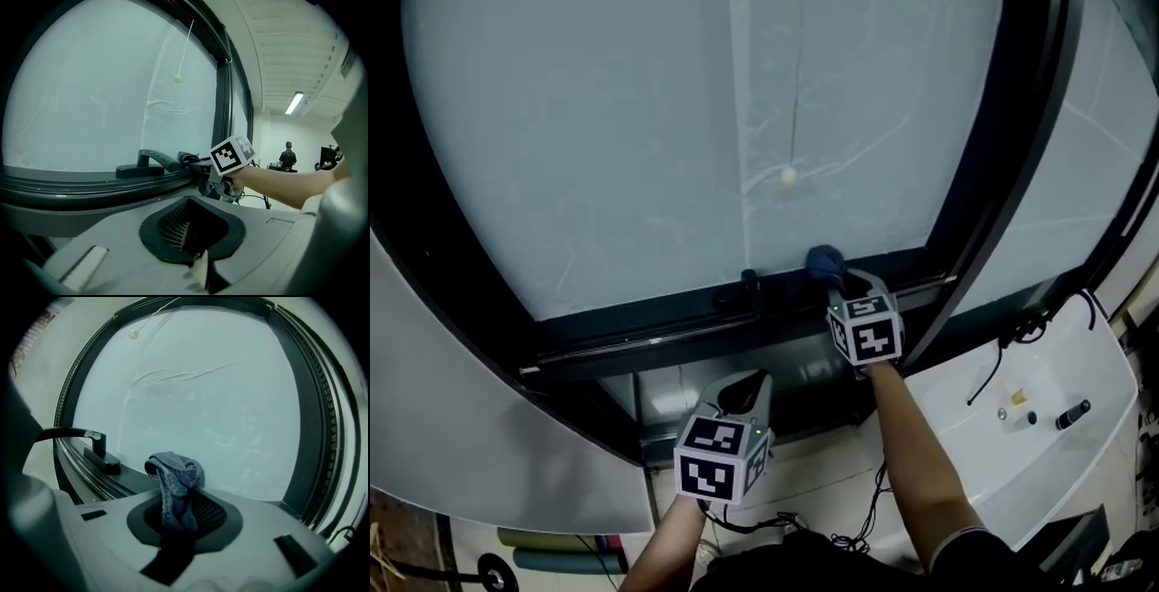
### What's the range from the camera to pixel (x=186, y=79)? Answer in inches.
11.9

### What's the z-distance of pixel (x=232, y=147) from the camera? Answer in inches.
6.2

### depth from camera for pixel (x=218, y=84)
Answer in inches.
18.2

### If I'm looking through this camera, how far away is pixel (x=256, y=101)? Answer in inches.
71.6

